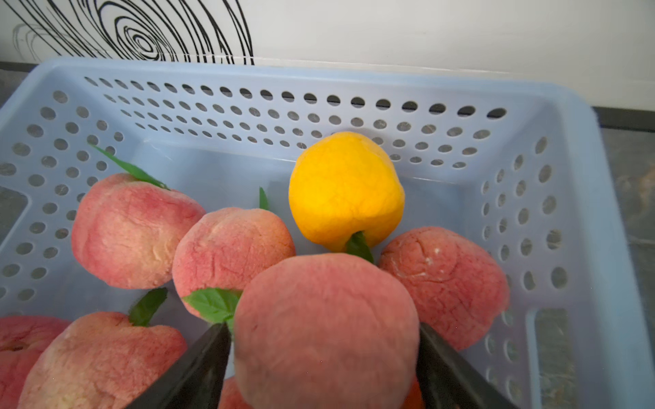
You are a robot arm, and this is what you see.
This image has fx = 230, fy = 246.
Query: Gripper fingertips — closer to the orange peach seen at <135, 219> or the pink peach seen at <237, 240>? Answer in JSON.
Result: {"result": "pink peach"}
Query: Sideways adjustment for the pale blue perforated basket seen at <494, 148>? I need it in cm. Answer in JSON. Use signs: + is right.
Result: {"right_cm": 10.5}
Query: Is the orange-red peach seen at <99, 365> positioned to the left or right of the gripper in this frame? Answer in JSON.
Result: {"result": "left"}
